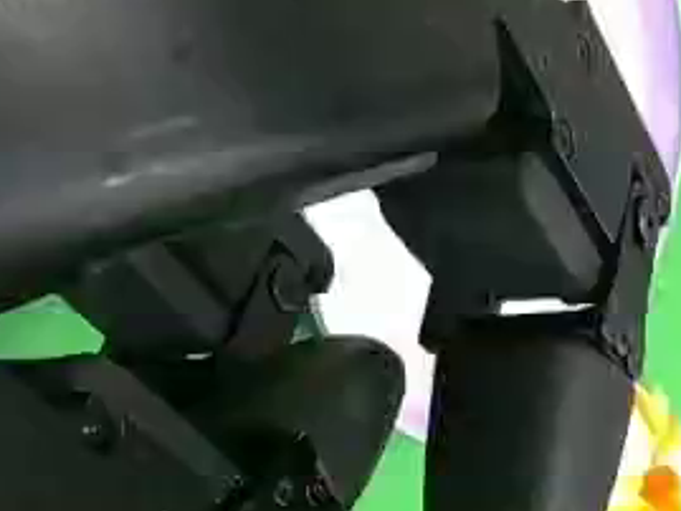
What distance is the surface at (x=29, y=21) from the camera at?
~6.2cm
Estimate the true distance between the surface at (x=654, y=335) and the surface at (x=674, y=459).
~6.0cm
I'd like to know the distance between the surface at (x=29, y=21) and the surface at (x=44, y=322).
~20.1cm
